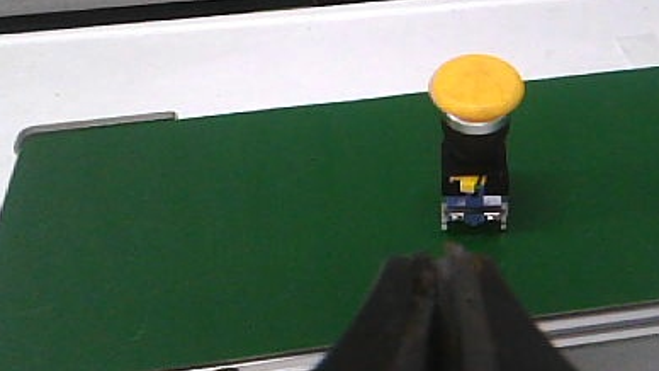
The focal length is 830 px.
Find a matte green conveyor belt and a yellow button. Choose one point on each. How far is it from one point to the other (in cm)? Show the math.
Matte green conveyor belt: at (189, 242), depth: about 37.2 cm
Yellow button: at (476, 87), depth: about 33.1 cm
Offset across the image: about 14.3 cm
Depth offset = 37.2 - 33.1 = 4.1 cm
Total distance = sqrt(offset across the image^2 + depth offset^2) = sqrt(14.3^2 + 4.1^2) = 14.9 cm
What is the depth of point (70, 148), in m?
0.417
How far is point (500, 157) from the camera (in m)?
0.347
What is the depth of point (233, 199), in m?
0.390
